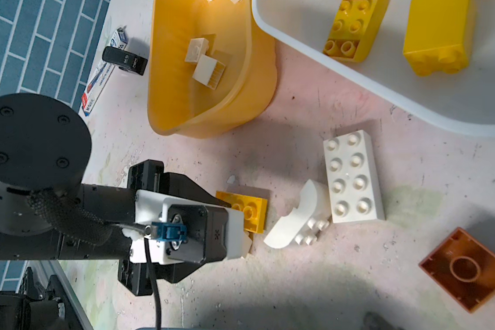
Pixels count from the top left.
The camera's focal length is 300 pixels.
Q1. The small white brick @ (349,151) never gets reached by a sideways scan starting at the image centre if the scan goes which way, left or right?
A1. left

Q2. If something struck the small white brick @ (349,151) on its right as seen in the photo, would the small white brick @ (349,151) move toward the middle or the edge of the frame?
A2. the middle

